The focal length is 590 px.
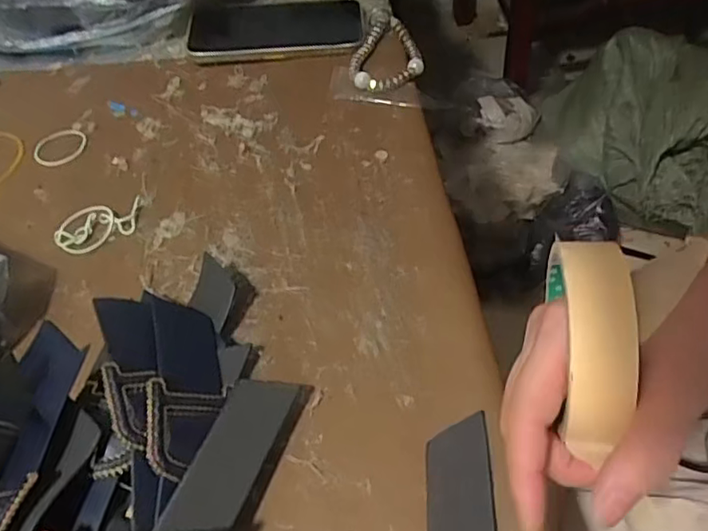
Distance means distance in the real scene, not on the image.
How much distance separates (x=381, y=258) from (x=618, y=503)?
0.673 ft

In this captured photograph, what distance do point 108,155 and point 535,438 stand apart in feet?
1.26

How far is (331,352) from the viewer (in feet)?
1.13

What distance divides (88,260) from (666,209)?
1.01 m

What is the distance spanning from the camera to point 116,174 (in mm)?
453

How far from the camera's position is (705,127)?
3.466 ft

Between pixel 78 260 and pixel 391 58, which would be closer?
pixel 78 260

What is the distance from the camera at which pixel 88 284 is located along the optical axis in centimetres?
39.1

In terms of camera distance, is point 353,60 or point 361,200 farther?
point 353,60

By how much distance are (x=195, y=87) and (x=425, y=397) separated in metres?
0.34

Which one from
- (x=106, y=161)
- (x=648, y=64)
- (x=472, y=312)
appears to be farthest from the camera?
(x=648, y=64)

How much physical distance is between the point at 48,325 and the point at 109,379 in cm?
10.5

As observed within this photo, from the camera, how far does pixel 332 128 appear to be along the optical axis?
0.46 meters

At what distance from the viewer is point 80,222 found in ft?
1.38

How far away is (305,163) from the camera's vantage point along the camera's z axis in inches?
17.37

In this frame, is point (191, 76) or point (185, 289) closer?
point (185, 289)

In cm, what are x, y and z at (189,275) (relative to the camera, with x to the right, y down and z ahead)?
(-10.5, 0.6, 38.7)

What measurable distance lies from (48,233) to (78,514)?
0.718 ft

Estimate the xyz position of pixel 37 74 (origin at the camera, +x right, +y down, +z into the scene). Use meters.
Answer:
(-0.281, -0.171, 0.540)

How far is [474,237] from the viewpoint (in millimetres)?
1154

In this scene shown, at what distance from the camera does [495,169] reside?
1.17 m

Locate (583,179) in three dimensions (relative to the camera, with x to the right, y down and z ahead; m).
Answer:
(0.467, -0.174, 1.166)

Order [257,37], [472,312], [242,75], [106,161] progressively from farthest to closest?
[257,37], [242,75], [106,161], [472,312]
